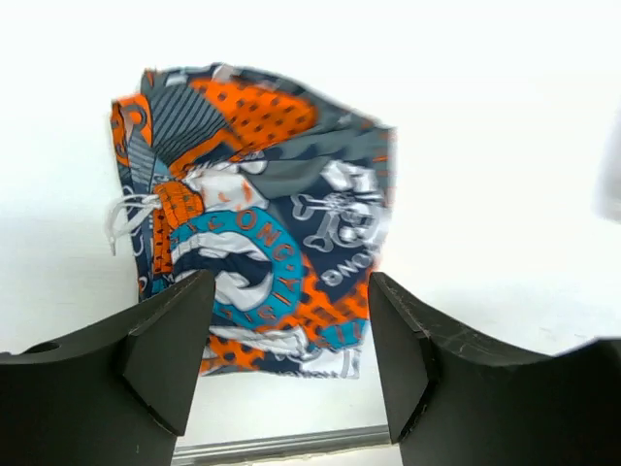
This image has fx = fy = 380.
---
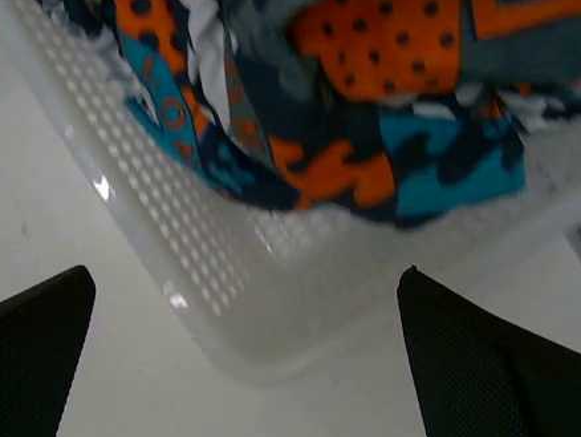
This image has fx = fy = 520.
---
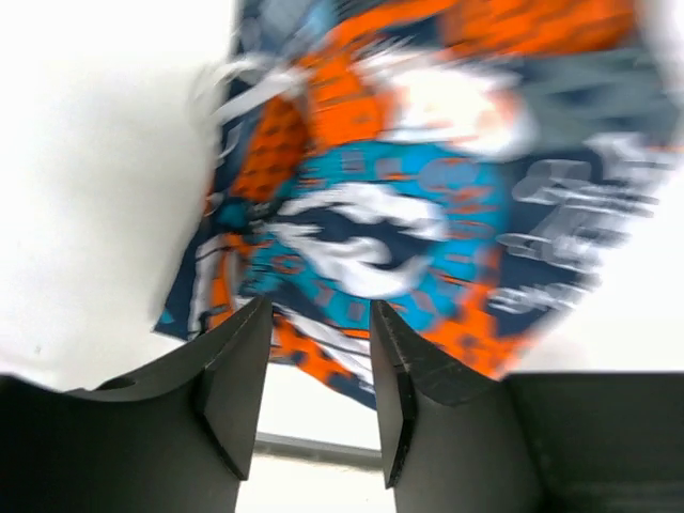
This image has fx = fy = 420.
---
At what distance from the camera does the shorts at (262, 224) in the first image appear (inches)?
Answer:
Approximately 13.6 inches.
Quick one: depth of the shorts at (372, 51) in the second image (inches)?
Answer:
Approximately 8.9 inches.
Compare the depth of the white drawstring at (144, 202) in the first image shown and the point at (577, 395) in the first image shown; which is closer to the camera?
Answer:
The point at (577, 395) in the first image shown.
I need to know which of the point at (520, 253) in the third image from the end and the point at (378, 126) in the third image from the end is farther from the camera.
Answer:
The point at (520, 253) in the third image from the end.
